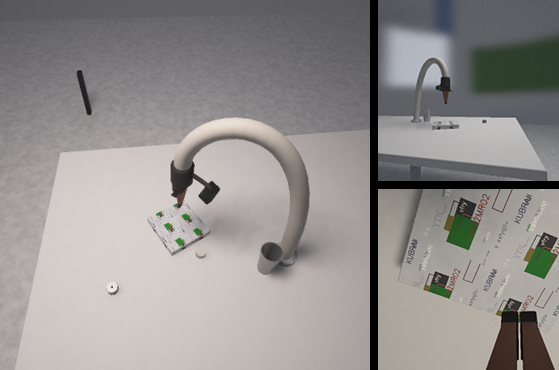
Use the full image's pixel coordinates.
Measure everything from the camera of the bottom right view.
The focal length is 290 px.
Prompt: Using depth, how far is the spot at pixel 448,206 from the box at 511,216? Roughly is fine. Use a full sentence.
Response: The real-world distance between the spot at pixel 448,206 and the box at 511,216 is approximately 2 in.

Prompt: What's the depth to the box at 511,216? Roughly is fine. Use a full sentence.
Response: The range from the camera to the box at 511,216 is 10 in.

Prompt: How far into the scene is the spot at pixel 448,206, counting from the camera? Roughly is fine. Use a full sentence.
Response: The distance from the camera to the spot at pixel 448,206 is 10 in.

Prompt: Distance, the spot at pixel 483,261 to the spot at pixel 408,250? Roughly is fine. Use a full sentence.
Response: In the real scene, the spot at pixel 483,261 and the spot at pixel 408,250 are separated by 3 in, point to point.

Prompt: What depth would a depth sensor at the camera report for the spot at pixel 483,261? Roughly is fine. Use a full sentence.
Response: From the lens, the spot at pixel 483,261 is about 11 in away.

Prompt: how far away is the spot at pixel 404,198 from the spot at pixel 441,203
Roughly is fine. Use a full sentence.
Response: In the real scene, the spot at pixel 441,203 and the spot at pixel 404,198 are separated by 2 in, point to point.

